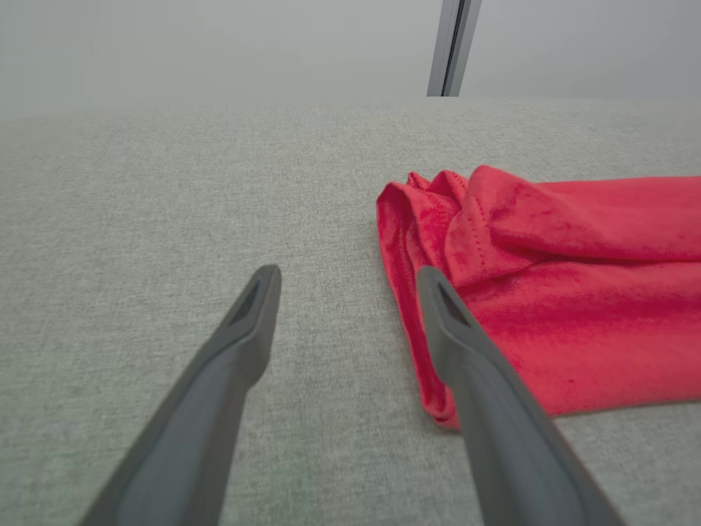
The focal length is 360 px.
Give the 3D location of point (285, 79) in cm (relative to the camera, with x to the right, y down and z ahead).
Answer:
(-11.5, -32.3, 62.2)

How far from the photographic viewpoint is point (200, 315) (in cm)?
15.6

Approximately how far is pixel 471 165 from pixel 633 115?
19.2 cm

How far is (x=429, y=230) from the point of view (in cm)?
15.2

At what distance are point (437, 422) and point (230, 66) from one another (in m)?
0.66

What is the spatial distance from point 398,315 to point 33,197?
0.23m

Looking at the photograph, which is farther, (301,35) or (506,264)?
(301,35)

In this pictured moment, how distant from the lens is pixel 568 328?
0.490ft

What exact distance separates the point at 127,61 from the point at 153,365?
2.133ft

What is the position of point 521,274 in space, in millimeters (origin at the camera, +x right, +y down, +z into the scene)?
(75, 5, 155)

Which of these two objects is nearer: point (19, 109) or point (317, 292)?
point (317, 292)

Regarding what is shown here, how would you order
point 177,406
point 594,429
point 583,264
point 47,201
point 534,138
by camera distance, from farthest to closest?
point 534,138, point 47,201, point 583,264, point 594,429, point 177,406

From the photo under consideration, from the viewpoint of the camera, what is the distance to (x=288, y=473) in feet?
0.38

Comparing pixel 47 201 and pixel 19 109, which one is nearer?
pixel 47 201

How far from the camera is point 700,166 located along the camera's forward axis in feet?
0.80

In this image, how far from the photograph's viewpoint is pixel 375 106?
32.6cm

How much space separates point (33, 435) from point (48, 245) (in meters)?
0.11

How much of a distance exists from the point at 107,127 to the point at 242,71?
37.5 cm

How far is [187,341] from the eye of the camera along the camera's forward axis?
14.7cm

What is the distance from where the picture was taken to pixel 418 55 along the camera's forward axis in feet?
2.00

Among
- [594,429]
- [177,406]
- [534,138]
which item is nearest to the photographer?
[177,406]

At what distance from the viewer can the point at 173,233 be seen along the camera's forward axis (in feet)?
0.63

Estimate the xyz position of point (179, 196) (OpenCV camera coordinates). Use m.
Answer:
(-0.103, -0.040, 0.217)
